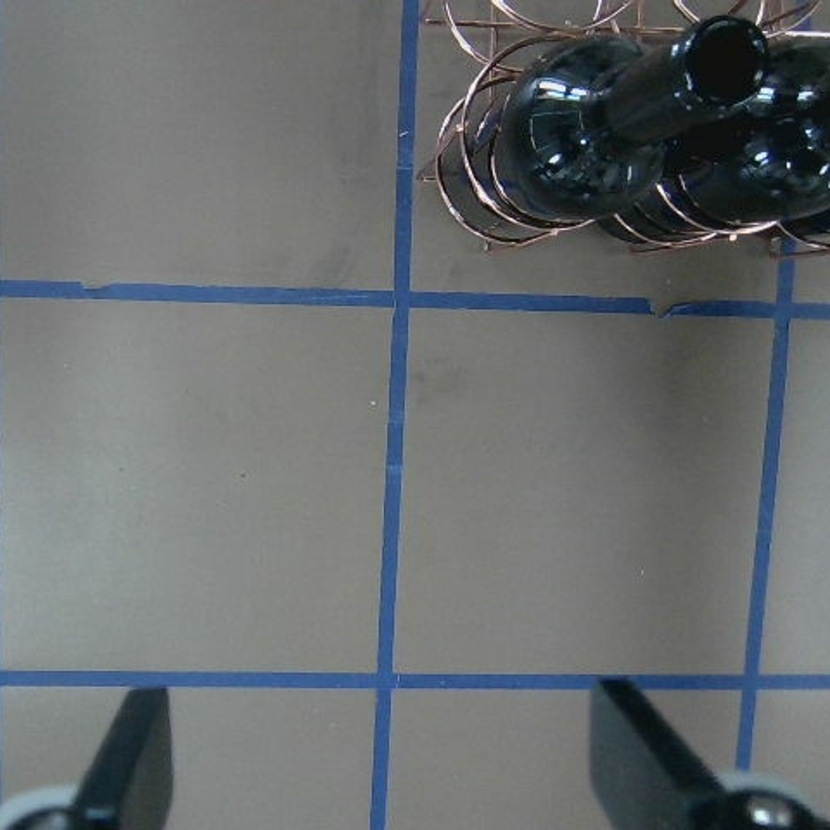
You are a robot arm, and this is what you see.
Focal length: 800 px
### TCP to the bottle at pixel (784, 159), side/vertical/depth components? Answer in m. Answer in a sentence.
Move 0.171 meters right, 0.144 meters up and 0.166 meters forward.

